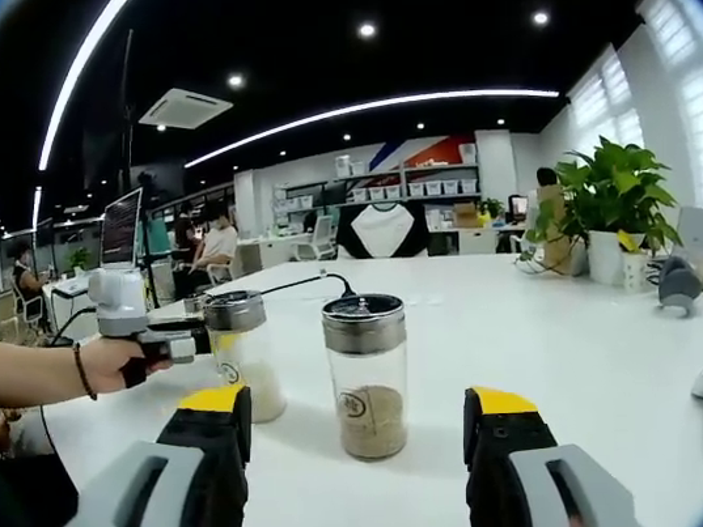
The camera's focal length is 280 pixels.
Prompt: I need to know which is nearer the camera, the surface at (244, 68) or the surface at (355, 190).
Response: the surface at (244, 68)

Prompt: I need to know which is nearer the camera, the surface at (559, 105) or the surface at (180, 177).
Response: the surface at (180, 177)

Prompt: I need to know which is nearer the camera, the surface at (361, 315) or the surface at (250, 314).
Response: the surface at (361, 315)

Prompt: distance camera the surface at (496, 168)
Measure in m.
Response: 4.29 metres

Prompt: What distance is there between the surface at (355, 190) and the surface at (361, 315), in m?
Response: 5.33 metres

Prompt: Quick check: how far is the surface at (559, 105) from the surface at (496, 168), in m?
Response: 1.74 metres

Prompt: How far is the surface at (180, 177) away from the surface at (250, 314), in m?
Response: 2.17 metres

